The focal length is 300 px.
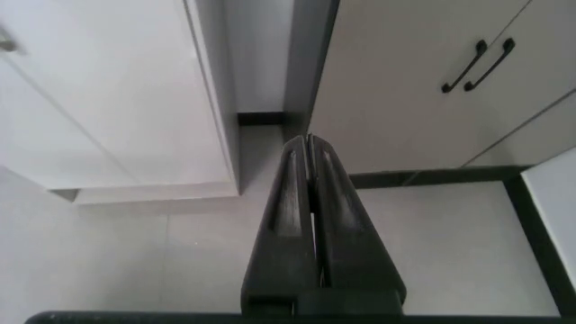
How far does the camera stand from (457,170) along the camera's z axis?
41.93 inches

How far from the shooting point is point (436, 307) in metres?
0.973

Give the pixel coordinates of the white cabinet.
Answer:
[108,99]

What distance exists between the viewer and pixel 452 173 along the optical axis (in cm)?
108.7
